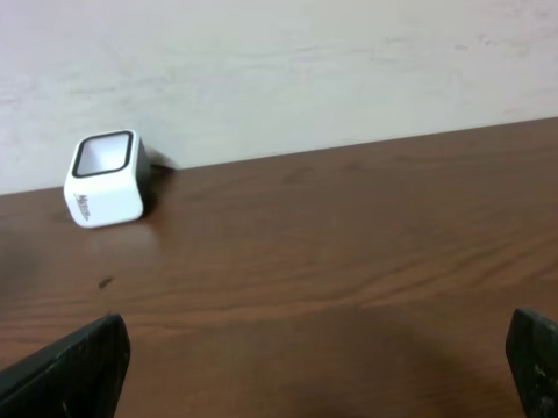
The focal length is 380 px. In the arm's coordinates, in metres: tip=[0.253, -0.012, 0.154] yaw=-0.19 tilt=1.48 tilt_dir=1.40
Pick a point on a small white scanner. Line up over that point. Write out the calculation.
Small white scanner: pixel (106, 187)
Where the gripper would land: below the image
Error right in the image ≈ -0.269 m
Error up in the image ≈ 0.343 m
Image right, in the arm's axes = (cos(yaw), sin(yaw)) = (cos(-0.19), sin(-0.19)) = (0.982, -0.189)
Image up, in the arm's axes = (-sin(yaw), cos(yaw)) = (0.189, 0.982)
Move = error right × image right + error up × image up = -0.269 × (0.982, -0.189) + 0.343 × (0.189, 0.982) = (-0.199, 0.388) m
Target = tip + move = (0.253, -0.012) + (-0.199, 0.388) = (0.054, 0.376) m
Distance to move = √((-0.199)² + 0.388²) = 0.436 m
Lined up to begin with (within 0.02 m)? 0.436 ≥ 0.02, so no
